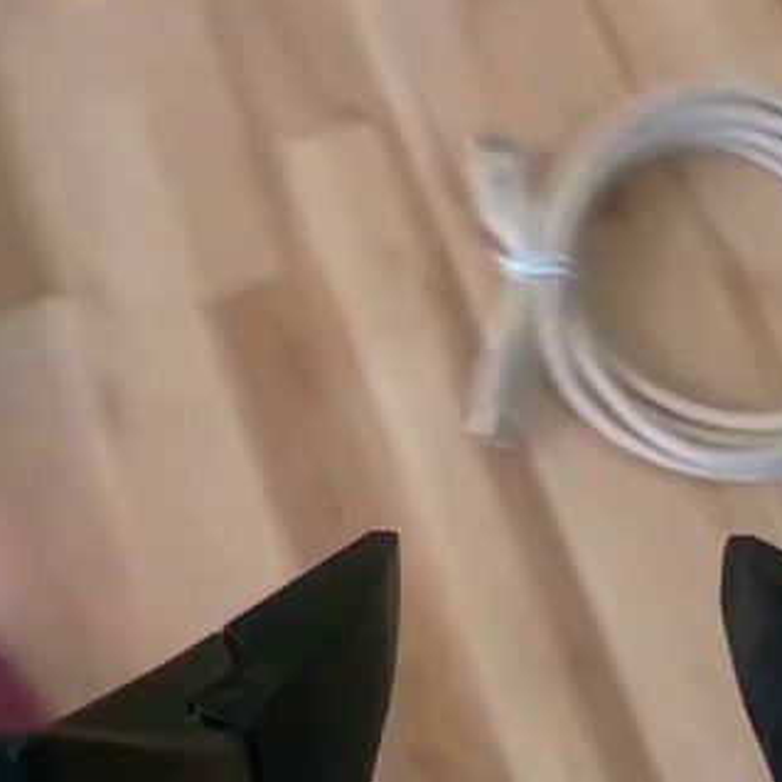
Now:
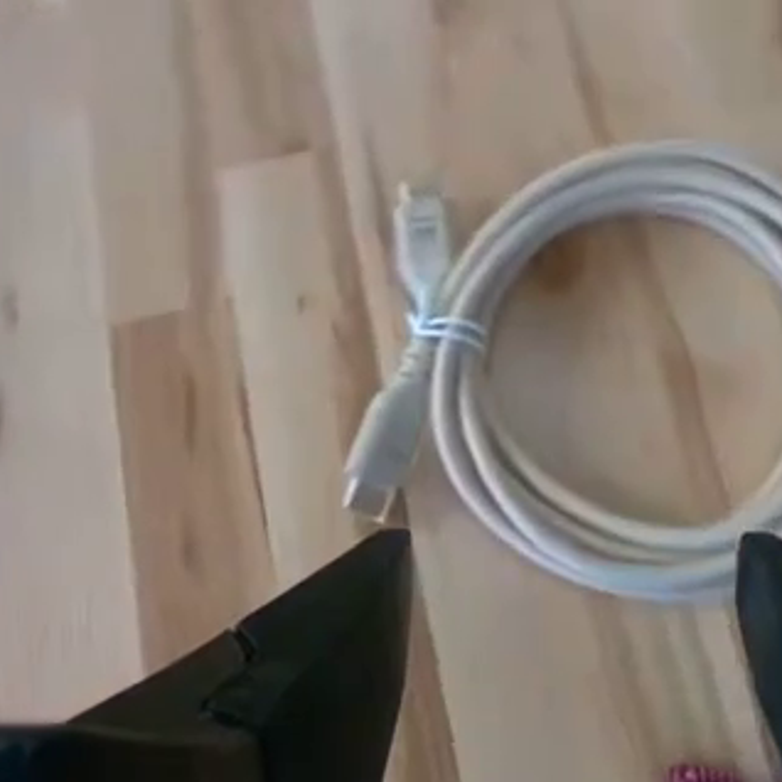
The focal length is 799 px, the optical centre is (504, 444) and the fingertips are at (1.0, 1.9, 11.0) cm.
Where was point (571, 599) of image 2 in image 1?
[682, 489]
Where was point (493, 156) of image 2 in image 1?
[543, 109]
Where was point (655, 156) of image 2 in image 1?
[695, 97]
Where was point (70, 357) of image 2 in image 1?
[171, 335]
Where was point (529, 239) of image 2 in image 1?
[604, 180]
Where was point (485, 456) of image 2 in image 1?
[601, 372]
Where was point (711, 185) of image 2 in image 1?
[743, 119]
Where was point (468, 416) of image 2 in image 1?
[581, 340]
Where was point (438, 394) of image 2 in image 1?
[551, 324]
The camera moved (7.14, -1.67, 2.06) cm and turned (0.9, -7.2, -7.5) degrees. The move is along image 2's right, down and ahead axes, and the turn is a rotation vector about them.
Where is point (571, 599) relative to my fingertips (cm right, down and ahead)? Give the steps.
In image 1: (682, 489)
Lens distortion: small
With the camera's turn undone = (682, 489) rotated by (-0.9, 7.2, 7.5) degrees = (782, 534)
Disparity in x = 782 − 571 = 211 px
Pixels from centre = 782 − 504 = 278 px
Depth = (focal length × move right − pixels from centre × move ahead) ÷ disparity = (799 × 7.14 − 278 × 2.06) ÷ 211 = (5704.86 − 572.68) ÷ 211 = 5132.18 ÷ 211 = 24.3 cm
Right of the camera = (x − centre x) × depth ÷ focal length = (571 − 504) × 24.3 ÷ 799 = 2.0 cm
Down from the camera = (y − centre y) × depth ÷ focal length = (599 − 444) × 24.3 ÷ 799 = 4.7 cm
Offset = (right, down, depth) − fingertips = (2.0, 4.7, 24.3) − (1.0, 1.9, 11.0) = (1.0, 2.8, 13.3) cm
Is that point where the fingertips would close? no
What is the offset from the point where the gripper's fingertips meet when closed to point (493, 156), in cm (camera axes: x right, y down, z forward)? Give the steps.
In image 1: (543, 109)
Lens distortion: small
With the camera's turn undone = (543, 109) rotated by (-0.9, 7.2, 7.5) degrees = (687, 133)
Disparity in x = 687 − 493 = 194 px
Pixels from centre = 687 − 504 = 183 px
Depth = (focal length × move right − pixels from centre × move ahead) ÷ disparity = (799 × 7.14 − 183 × 2.06) ÷ 194 = (5704.86 − 376.98) ÷ 194 = 5327.88 ÷ 194 = 27.5 cm
Right of the camera = (x − centre x) × depth ÷ focal length = (493 − 504) × 27.5 ÷ 799 = -0.4 cm
Down from the camera = (y − centre y) × depth ÷ focal length = (156 − 444) × 27.5 ÷ 799 = -9.9 cm
Offset = (right, down, depth) − fingertips = (-0.4, -9.9, 27.5) − (1.0, 1.9, 11.0) = (-1.4, -11.8, 16.5) cm
Is that point where the fingertips would close? no
